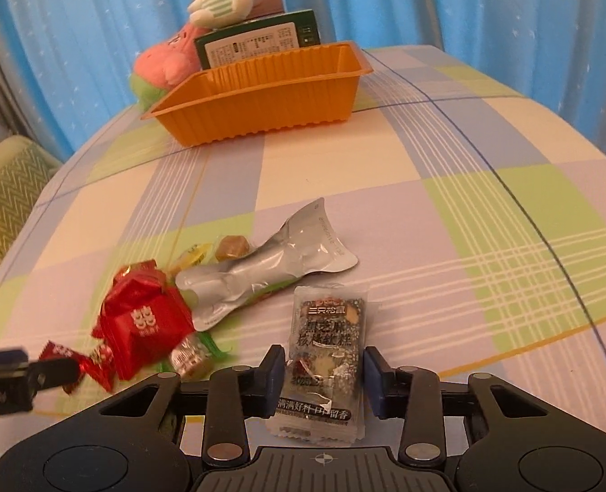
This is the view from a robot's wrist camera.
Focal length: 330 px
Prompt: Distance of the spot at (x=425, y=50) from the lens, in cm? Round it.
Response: 62 centimetres

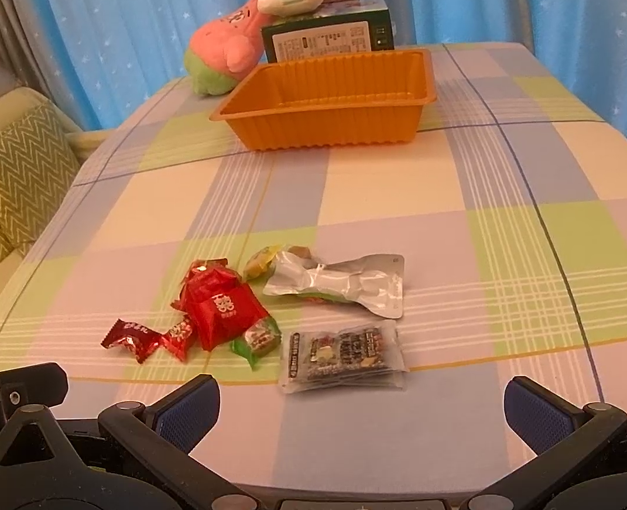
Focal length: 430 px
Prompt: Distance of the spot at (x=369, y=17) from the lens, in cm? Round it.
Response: 59 centimetres

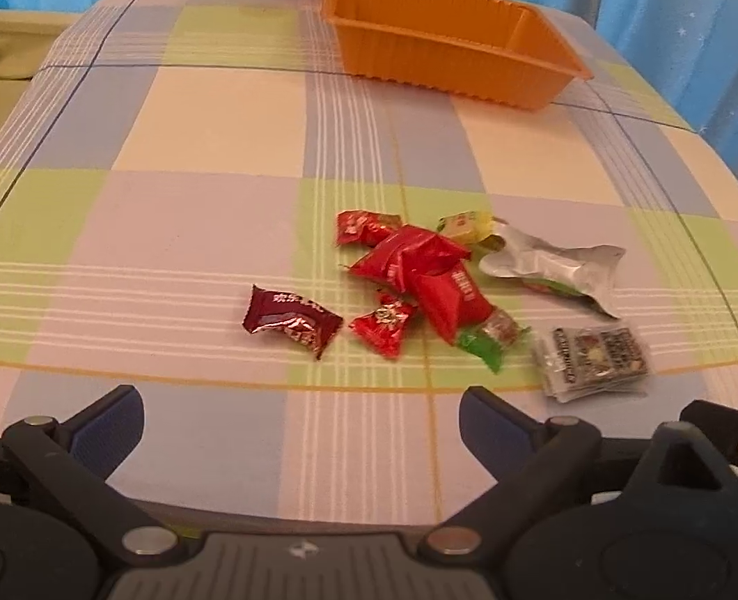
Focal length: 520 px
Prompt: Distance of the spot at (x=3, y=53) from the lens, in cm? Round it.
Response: 92 centimetres

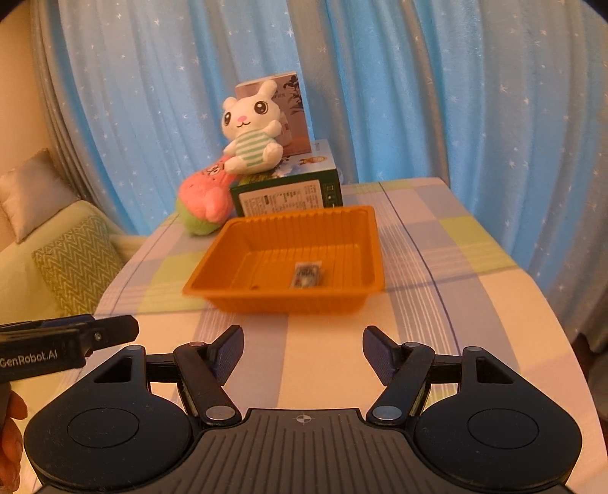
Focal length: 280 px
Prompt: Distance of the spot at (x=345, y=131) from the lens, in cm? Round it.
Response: 67 centimetres

